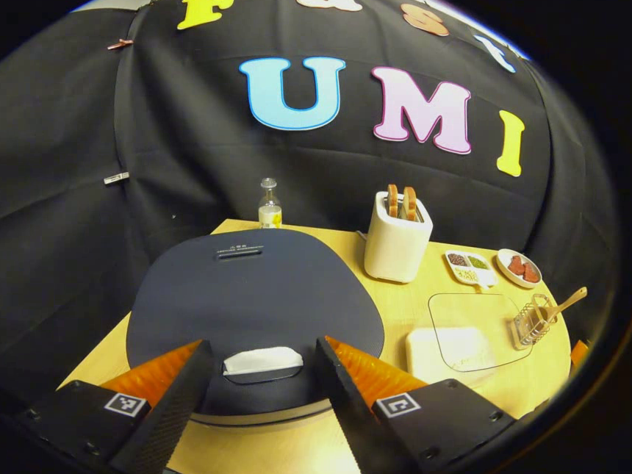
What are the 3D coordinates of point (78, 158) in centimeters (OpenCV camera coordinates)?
(-75.3, -32.4, 42.5)

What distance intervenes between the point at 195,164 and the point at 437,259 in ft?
2.878

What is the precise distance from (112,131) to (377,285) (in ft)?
3.498

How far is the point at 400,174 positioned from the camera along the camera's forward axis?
0.719 meters

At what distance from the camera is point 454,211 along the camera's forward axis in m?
0.752

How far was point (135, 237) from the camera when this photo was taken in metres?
0.741

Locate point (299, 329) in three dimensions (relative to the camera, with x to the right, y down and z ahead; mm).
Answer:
(-10, 79, 164)

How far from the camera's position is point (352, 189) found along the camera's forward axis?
75.6 centimetres

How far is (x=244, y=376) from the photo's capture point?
0.399ft

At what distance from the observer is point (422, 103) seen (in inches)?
23.51

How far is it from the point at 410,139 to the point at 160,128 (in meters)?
0.884

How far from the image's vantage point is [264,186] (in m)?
0.601

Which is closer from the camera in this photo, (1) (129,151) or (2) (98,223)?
(2) (98,223)

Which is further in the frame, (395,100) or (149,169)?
(149,169)

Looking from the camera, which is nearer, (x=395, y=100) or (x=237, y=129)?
(x=395, y=100)

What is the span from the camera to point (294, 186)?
76.4 cm

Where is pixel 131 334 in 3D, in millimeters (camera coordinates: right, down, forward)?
(-143, 90, 129)

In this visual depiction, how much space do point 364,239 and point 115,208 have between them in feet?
2.967

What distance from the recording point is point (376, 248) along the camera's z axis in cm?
52.1

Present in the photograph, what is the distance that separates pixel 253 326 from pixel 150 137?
906 mm

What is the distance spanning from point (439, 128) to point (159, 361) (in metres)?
0.893
